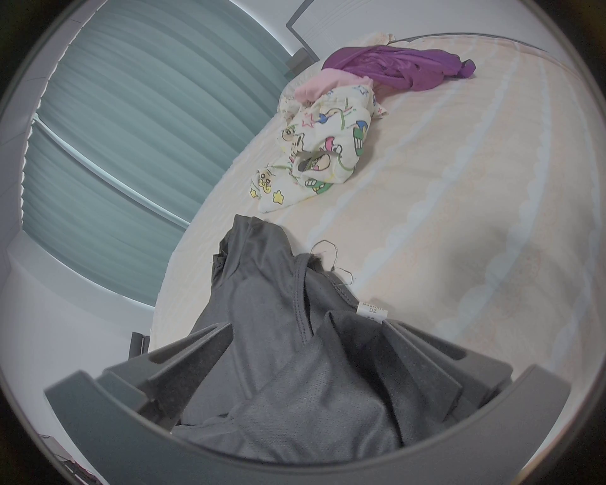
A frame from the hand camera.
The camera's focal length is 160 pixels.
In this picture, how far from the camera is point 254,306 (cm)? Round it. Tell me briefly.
It's about 20 cm away.

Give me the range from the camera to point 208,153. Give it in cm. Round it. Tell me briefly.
117 cm.

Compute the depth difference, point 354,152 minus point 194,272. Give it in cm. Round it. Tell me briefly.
-30 cm.

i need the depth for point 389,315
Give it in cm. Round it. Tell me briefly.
Somewhere near 11 cm.

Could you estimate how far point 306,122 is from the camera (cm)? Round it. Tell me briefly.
Close to 20 cm.

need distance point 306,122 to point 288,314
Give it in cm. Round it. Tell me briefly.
Approximately 24 cm.

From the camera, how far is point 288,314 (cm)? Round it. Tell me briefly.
It's 16 cm away.

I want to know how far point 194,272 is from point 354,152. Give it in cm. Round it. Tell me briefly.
About 54 cm.

